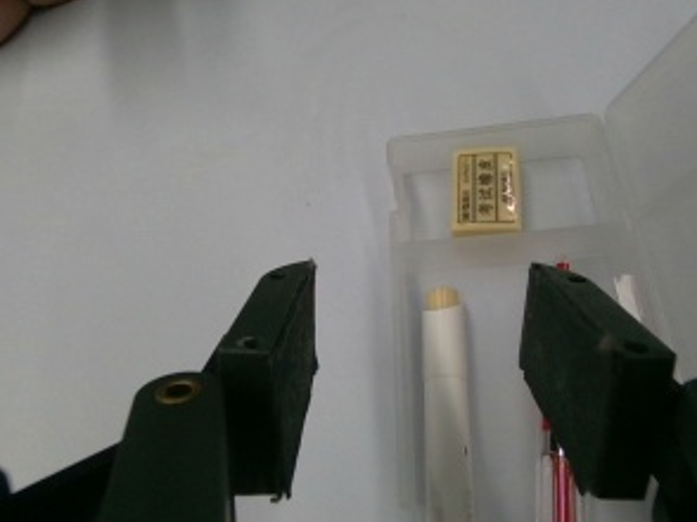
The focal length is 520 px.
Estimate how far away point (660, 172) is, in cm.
17.8
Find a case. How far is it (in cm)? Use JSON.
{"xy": [406, 233], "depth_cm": 18.4}
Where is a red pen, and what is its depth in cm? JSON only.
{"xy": [558, 487], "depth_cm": 13.3}
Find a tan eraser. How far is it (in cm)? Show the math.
Location: (484, 191)
Endpoints: (456, 191), (518, 191)
Apparent size = 518 − 456 = 62 px
Physical size ≈ 2.0 cm
Depth = focal length × physical size ÷ apparent size = 520 × 2.0 ÷ 62 = 16.8 cm
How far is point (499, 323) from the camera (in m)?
0.164
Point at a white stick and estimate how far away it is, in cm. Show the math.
Location: (449, 406)
Endpoints: (426, 418), (471, 417)
Apparent size = √((471 − 426)² + (418 − 417)²) = 45 px
Physical size ≈ 1.3 cm
Depth = focal length × physical size ÷ apparent size = 520 × 1.3 ÷ 45 = 15.0 cm
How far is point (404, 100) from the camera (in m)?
0.213
